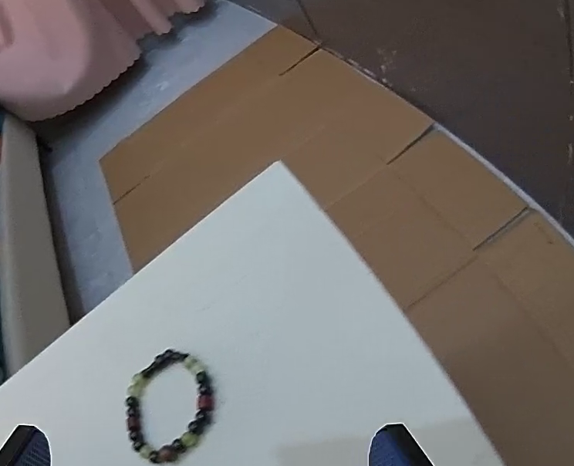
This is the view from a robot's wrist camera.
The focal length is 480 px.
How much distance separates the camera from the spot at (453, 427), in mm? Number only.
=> 185
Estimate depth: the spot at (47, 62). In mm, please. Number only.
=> 1294
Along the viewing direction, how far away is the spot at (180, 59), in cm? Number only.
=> 147.7
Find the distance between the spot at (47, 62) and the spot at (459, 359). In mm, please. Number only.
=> 1386
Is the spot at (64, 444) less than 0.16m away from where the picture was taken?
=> No.
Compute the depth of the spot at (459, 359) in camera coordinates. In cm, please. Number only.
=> 62.3
